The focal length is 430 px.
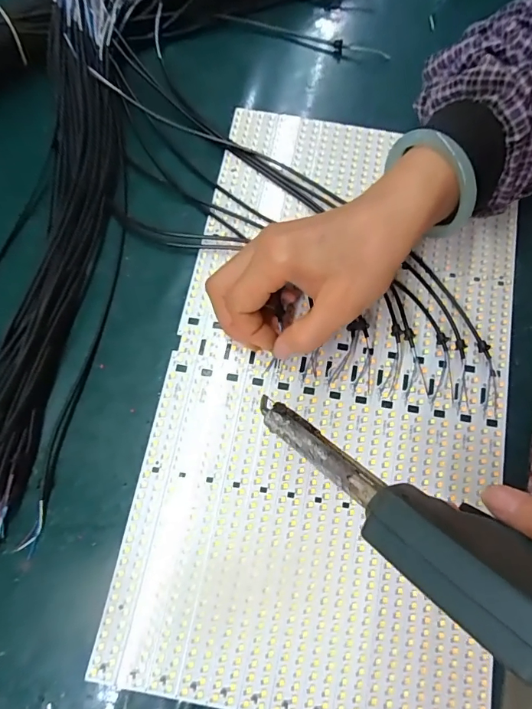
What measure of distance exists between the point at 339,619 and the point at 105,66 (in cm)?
44.2

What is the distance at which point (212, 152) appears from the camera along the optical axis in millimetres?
363

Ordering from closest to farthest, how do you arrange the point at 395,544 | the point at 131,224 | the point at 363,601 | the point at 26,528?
1. the point at 395,544
2. the point at 363,601
3. the point at 26,528
4. the point at 131,224

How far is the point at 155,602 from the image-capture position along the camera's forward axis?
0.25 metres

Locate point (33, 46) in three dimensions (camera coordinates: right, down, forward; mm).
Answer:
(-184, -243, 382)

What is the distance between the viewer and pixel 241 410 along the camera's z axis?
293mm

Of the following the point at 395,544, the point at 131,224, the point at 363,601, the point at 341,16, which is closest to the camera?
the point at 395,544

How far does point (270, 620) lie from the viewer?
0.25 metres

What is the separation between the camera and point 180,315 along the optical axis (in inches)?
12.66

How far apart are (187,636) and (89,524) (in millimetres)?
93

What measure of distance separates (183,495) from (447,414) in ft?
0.60

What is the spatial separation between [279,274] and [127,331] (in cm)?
13.3

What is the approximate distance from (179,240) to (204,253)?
21 mm

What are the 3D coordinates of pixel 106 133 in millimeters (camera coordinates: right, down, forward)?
(-121, -166, 356)

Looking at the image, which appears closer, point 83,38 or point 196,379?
point 196,379

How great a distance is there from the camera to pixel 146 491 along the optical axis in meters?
0.28

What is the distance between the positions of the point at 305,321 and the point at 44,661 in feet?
0.83

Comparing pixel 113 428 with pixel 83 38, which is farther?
pixel 83 38

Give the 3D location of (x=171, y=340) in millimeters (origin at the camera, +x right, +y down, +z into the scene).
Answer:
(-66, -7, 314)

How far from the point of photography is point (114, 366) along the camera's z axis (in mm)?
310

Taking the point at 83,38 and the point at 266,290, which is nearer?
the point at 266,290

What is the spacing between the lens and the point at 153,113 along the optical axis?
364 millimetres

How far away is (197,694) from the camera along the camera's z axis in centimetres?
23.6
